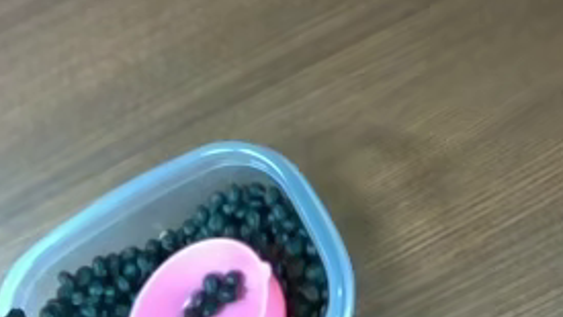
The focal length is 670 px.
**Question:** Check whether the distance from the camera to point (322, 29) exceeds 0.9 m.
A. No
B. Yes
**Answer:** A

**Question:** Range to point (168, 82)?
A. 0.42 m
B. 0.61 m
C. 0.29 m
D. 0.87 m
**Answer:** A

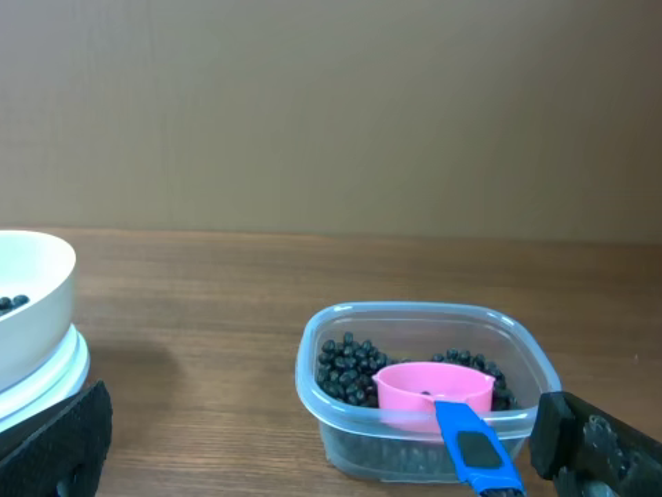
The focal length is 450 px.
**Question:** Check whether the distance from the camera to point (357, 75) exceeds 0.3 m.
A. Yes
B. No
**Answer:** A

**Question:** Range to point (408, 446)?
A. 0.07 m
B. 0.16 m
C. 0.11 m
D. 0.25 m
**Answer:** D

